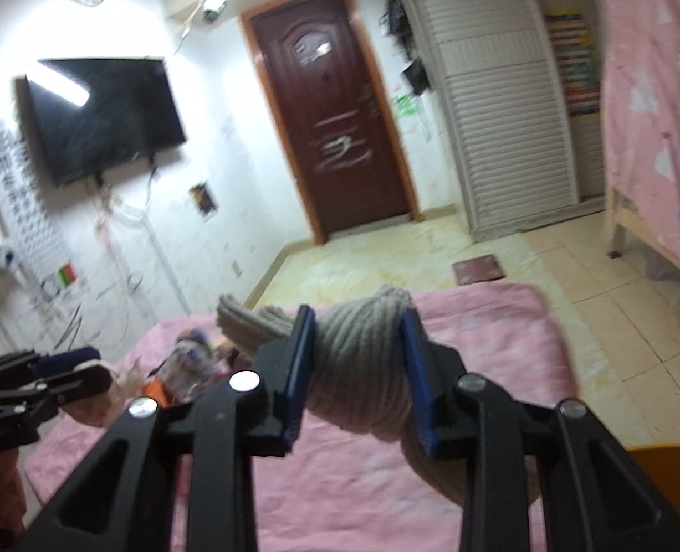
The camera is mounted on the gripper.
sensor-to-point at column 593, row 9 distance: 1.2m
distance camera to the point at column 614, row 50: 0.8m
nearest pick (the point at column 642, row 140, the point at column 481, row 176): The point at column 642, row 140
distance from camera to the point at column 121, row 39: 1.2m
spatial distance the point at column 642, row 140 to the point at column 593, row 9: 1.2m
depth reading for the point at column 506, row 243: 1.9m
